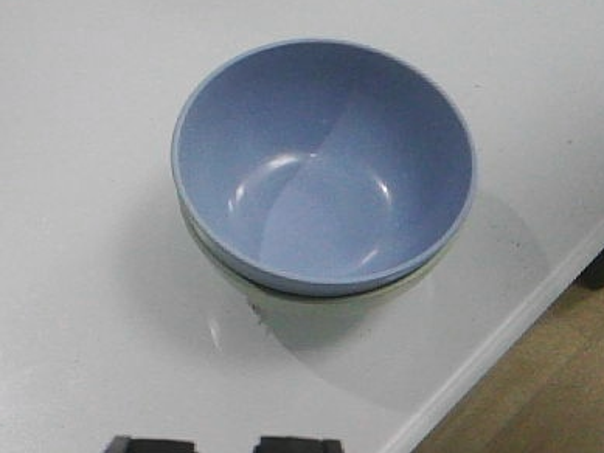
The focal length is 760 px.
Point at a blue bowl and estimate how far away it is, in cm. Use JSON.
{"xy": [325, 159], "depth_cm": 39.5}
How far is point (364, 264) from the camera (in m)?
0.370
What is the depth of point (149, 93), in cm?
45.4
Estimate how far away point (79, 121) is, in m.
0.450
